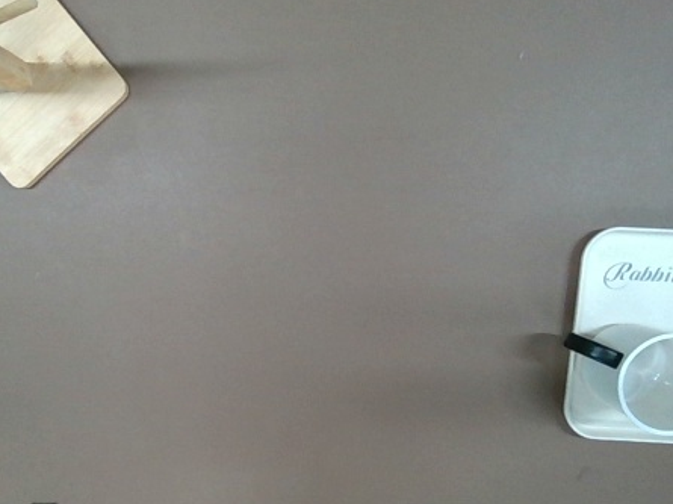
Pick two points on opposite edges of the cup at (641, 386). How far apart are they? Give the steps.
True span ≈ 8.8 cm
Edges: (636, 424), (651, 330)
Apparent span = sqrt((651 - 636)^2 + (424 - 330)^2) = 95 px
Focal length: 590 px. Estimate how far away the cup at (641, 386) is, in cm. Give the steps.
Distance = focal length * true span / apparent span = 590 * 8.8 / 95 = 54.7 cm
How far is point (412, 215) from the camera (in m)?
0.60
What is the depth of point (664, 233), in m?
0.58
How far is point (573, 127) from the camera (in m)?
0.58
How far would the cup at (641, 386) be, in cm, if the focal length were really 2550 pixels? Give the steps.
Distance = focal length * true span / apparent span = 2550 * 8.8 / 95 = 236.2 cm
